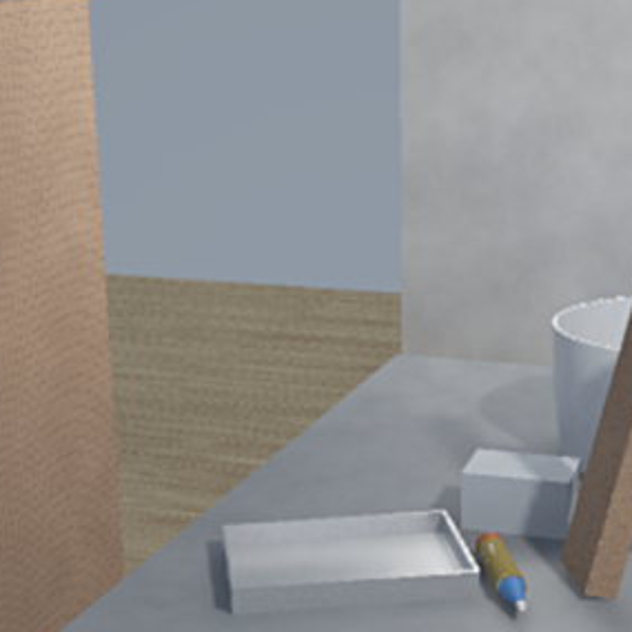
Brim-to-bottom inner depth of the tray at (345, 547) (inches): 0.5
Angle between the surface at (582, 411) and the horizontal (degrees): 85
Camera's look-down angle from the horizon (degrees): 14
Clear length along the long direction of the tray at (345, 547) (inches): 5.3
